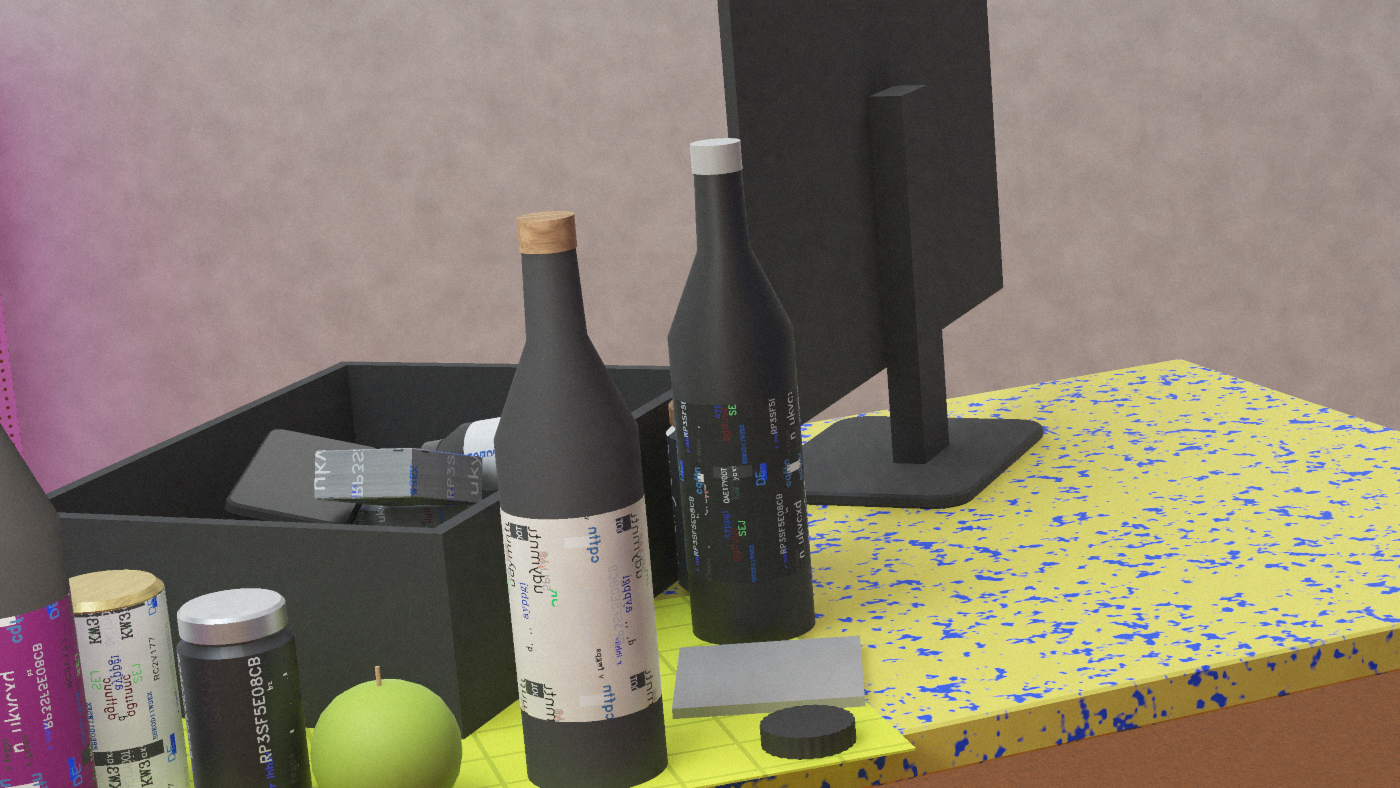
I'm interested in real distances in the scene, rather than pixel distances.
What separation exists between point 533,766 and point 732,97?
492mm

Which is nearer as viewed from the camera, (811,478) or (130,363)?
(811,478)

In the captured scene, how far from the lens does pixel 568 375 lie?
1.411m

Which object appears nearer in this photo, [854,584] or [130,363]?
[854,584]

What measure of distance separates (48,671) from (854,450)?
853 mm

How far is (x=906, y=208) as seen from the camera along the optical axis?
196.9cm

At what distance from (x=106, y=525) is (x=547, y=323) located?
0.350m

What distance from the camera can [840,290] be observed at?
1921 millimetres

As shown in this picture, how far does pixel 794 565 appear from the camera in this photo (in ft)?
5.457

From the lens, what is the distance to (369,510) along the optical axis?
5.765 ft

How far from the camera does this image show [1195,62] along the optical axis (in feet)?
15.003

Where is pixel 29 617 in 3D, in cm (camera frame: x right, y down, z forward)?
(-32.3, 10.8, 132.6)

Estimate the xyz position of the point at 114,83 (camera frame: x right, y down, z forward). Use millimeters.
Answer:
(-1017, -539, 4789)

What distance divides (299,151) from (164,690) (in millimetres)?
3394

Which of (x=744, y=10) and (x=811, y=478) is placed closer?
(x=744, y=10)

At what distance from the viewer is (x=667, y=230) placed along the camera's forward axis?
4.740m

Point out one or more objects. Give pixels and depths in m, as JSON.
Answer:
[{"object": "box", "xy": [398, 477], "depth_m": 1.664}, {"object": "tile", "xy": [768, 677], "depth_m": 1.585}]

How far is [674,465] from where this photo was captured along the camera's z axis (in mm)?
1748
